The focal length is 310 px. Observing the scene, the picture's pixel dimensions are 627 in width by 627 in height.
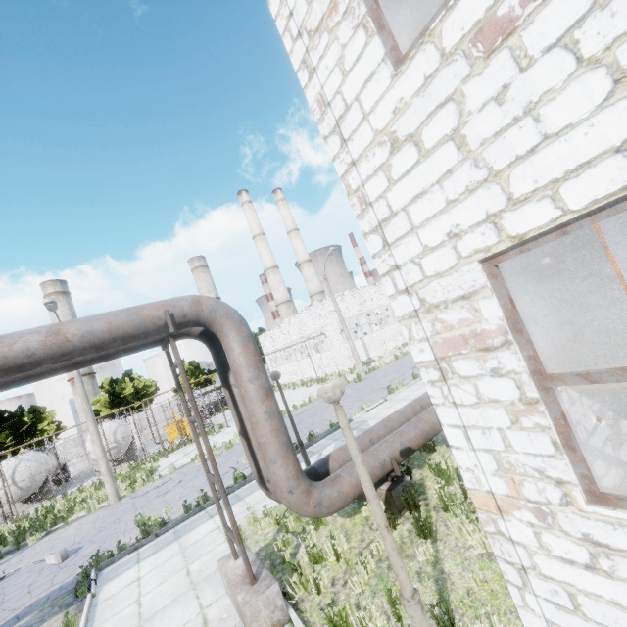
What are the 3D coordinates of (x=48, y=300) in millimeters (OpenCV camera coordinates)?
(-12468, -622, 14750)

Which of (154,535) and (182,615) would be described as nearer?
(182,615)

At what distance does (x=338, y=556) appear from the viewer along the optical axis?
5613 millimetres

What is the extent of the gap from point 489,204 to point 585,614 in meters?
3.61

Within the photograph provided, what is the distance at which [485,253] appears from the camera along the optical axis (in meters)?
2.62

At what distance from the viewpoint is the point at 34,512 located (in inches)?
774

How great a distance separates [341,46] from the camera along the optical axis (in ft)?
10.7

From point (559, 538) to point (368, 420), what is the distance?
10.7 metres

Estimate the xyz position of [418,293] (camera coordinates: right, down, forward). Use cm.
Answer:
(110, -21, 326)

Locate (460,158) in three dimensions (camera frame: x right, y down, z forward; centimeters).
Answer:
(122, -128, 258)

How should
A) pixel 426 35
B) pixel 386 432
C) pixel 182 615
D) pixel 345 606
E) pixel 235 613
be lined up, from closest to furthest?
pixel 426 35 < pixel 345 606 < pixel 235 613 < pixel 182 615 < pixel 386 432

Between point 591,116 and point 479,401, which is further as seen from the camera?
point 479,401

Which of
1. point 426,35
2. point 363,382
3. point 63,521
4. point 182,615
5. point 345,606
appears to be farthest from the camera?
point 363,382

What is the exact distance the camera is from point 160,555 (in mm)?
8359

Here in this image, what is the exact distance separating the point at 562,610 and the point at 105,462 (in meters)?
18.9

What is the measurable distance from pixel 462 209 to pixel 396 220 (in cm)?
72

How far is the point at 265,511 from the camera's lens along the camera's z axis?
796 cm

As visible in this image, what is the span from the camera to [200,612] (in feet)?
18.6

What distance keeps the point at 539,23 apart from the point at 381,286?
3523cm

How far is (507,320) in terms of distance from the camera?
265cm

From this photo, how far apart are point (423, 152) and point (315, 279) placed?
53215 mm

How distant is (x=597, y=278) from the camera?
6.03m

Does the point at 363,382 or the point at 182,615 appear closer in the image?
the point at 182,615
